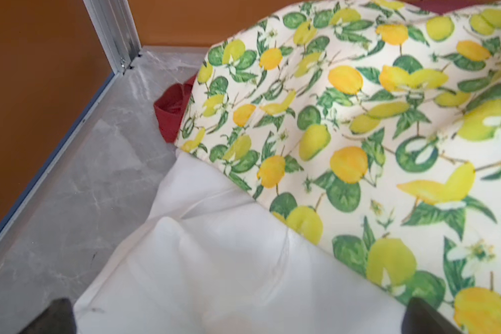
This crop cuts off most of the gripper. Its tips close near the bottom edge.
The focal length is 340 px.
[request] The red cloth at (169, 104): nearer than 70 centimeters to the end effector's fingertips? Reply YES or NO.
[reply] YES
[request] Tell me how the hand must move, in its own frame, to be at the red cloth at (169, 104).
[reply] Measured from the fingertips in the gripper's frame, the red cloth at (169, 104) lies 7.4 centimeters to the left, 5.7 centimeters down and 27.5 centimeters forward.
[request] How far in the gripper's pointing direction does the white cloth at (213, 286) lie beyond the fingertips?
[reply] The axial distance from the jaws to the white cloth at (213, 286) is 6.7 centimeters.
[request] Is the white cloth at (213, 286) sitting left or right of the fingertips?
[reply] To grasp the white cloth at (213, 286), the jaws have to slide left.
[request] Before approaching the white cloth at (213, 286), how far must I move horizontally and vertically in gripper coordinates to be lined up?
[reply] To line the gripper up with the white cloth at (213, 286) in its own frame, it should move 1.4 centimeters to the left and 6.9 centimeters down.
